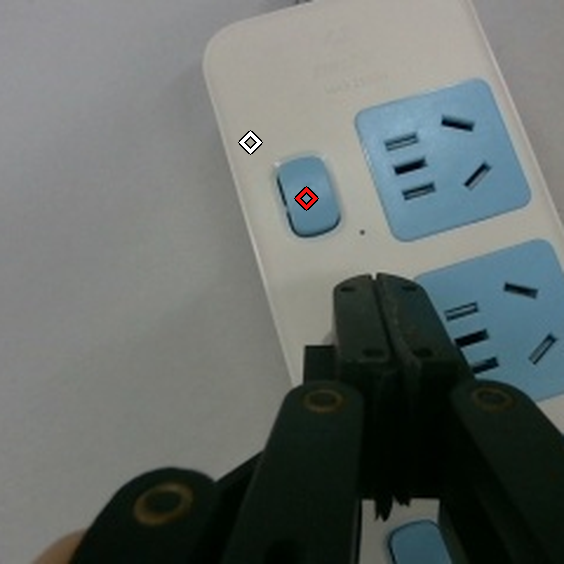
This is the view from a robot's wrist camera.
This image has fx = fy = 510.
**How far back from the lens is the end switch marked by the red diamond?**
Roughly 120 millimetres

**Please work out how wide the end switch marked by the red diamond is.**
Roughly 12 millimetres

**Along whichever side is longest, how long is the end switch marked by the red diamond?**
Roughly 19 millimetres

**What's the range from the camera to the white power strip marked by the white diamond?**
Roughly 125 millimetres

